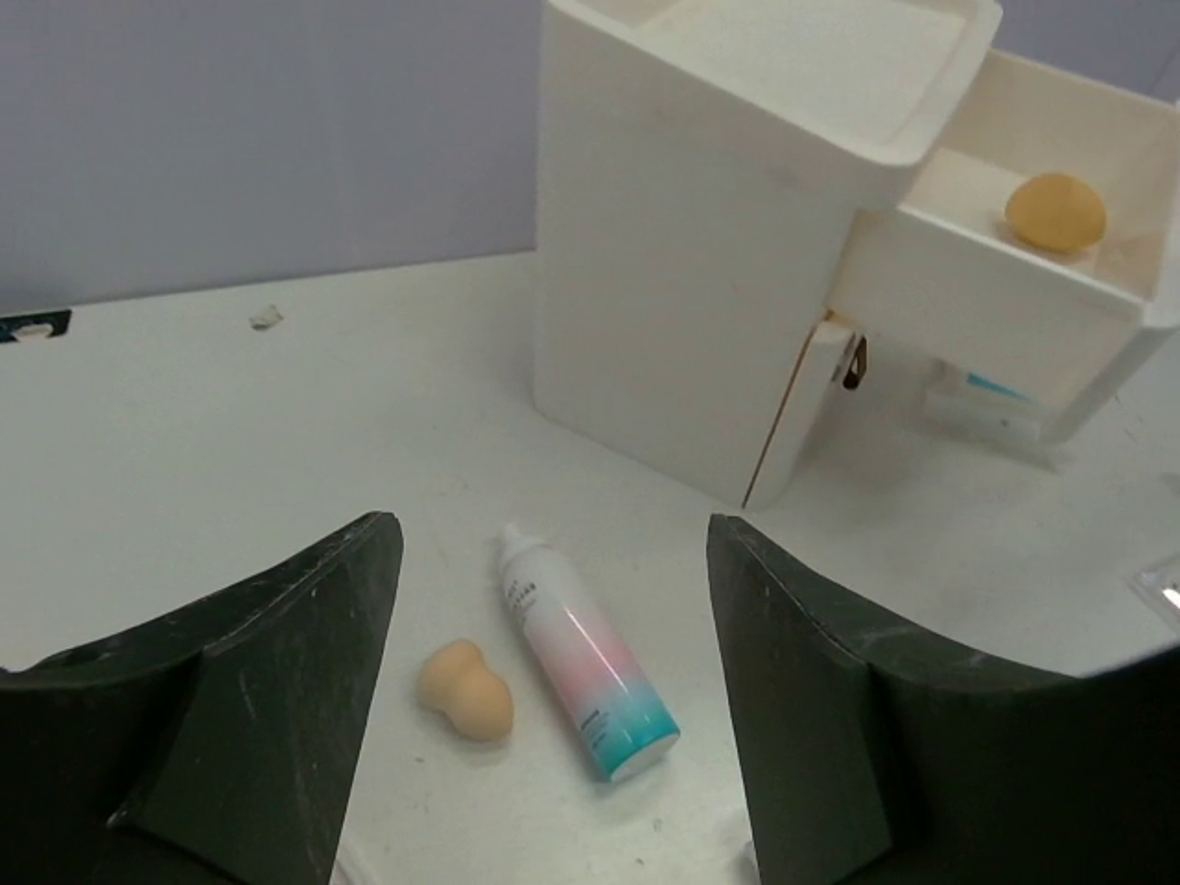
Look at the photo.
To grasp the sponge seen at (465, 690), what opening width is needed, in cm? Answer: 3.6
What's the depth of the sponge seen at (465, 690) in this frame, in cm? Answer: 37.1
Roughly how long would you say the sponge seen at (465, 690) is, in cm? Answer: 5.6
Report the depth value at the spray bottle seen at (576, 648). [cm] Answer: 37.8
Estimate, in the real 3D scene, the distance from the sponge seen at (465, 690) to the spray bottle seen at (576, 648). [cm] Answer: 6.1
